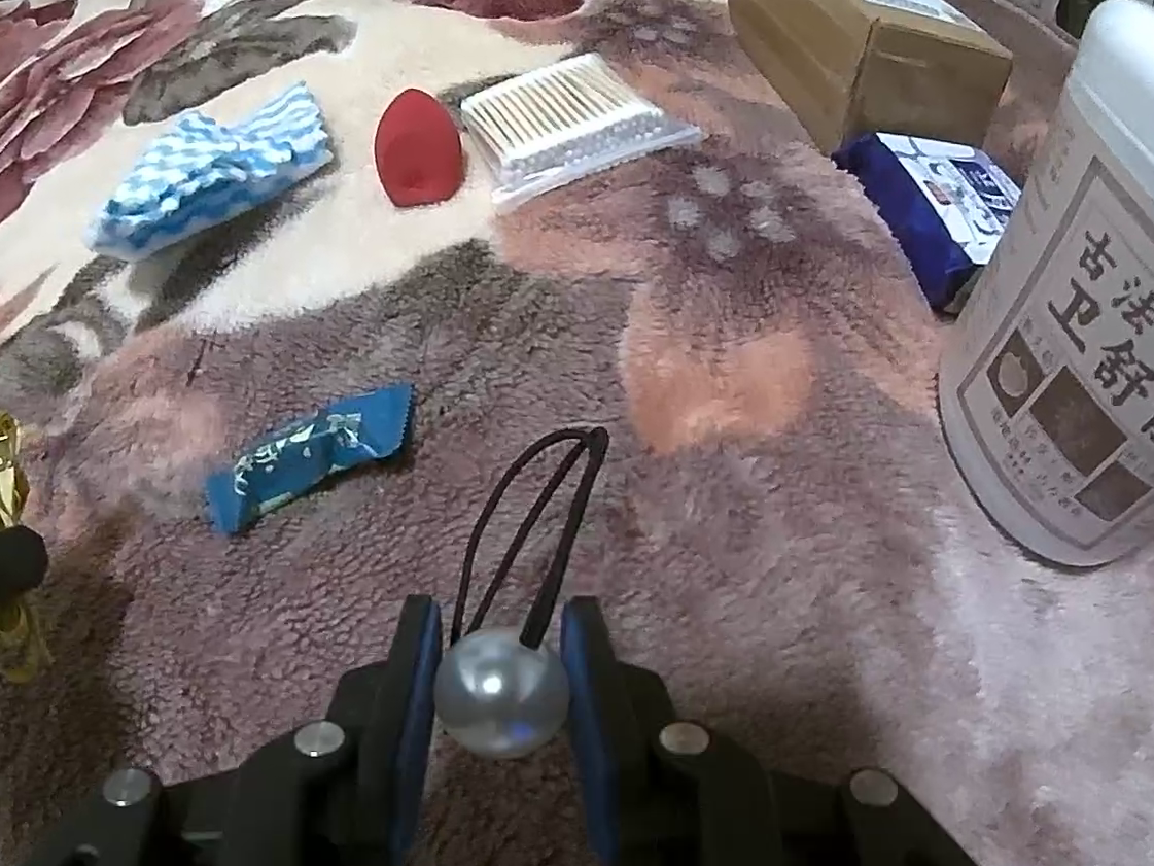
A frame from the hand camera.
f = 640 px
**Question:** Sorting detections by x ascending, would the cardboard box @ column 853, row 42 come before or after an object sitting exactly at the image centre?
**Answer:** After

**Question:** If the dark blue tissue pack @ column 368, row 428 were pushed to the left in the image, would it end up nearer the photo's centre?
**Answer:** No

